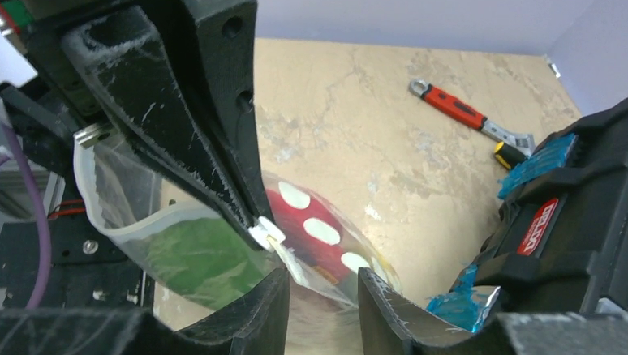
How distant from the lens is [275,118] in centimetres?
49.7

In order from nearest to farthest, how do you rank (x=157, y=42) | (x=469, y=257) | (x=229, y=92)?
(x=157, y=42) < (x=229, y=92) < (x=469, y=257)

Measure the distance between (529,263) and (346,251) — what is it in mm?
138

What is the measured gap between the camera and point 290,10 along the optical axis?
572mm

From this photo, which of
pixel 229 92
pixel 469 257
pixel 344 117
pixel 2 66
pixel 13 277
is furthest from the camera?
pixel 344 117

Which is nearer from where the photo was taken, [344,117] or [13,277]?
[13,277]

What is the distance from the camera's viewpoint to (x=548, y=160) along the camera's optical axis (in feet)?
1.175

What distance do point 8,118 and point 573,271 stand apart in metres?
0.422

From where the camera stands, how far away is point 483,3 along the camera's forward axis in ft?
1.984

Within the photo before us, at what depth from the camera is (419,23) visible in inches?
24.43

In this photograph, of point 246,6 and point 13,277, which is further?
point 13,277

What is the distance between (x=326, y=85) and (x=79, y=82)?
0.459 meters

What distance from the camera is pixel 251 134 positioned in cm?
14.7

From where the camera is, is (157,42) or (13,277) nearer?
(157,42)

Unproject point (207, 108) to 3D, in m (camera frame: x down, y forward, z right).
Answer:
(-0.025, 0.131, -0.039)

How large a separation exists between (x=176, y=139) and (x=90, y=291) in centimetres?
29.7

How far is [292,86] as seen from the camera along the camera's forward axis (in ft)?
1.757

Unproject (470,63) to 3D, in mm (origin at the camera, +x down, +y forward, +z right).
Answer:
(-212, 647, 291)

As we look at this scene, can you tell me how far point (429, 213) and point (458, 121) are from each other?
0.618 feet

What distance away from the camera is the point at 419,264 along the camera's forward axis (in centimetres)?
41.5

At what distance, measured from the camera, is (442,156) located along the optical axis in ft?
1.678

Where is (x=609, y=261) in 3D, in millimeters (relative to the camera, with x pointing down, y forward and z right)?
(53, 213, 189)

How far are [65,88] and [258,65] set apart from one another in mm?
457
